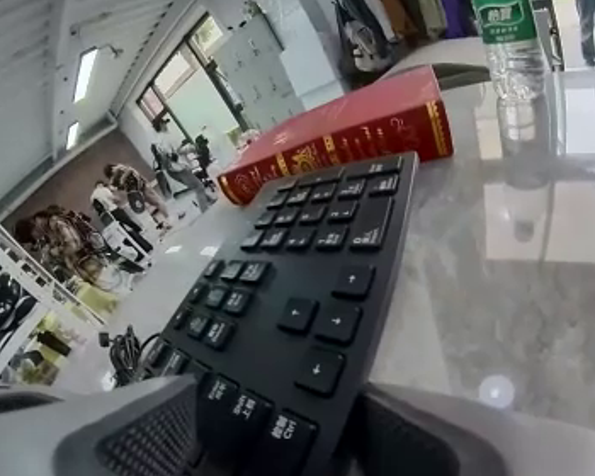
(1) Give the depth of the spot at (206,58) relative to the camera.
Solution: 351 cm.
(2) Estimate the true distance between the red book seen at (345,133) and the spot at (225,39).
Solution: 328 cm.
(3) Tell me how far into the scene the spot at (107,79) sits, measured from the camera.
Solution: 330 cm.
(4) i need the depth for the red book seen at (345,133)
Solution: 23 cm.
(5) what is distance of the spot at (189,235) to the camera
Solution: 38 cm.
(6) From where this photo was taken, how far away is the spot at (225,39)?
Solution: 251 cm.
